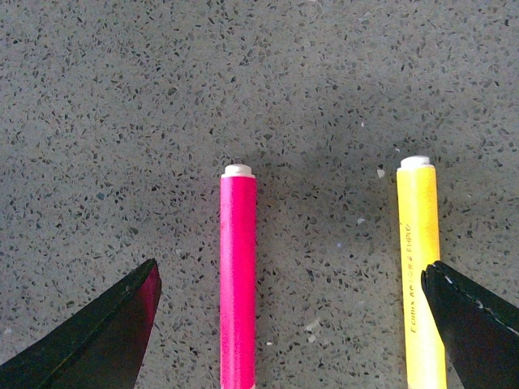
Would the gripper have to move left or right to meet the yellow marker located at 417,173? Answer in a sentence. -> The yellow marker located at 417,173 lies to the gripper's right.
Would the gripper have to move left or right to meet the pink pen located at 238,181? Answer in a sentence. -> The pink pen located at 238,181 lies to the gripper's left.
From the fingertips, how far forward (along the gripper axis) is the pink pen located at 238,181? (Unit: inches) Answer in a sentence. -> The remaining forward travel before the fingers are even with the pink pen located at 238,181 is 1.8 inches.
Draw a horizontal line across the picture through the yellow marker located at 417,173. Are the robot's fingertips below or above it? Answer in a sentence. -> In the picture, the robot's fingertips are below the yellow marker located at 417,173.
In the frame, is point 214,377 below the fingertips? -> Yes.
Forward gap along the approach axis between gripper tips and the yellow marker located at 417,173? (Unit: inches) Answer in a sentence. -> The forward offset of the yellow marker located at 417,173 from the gripper's fingertips along the approach axis is 1.6 inches.
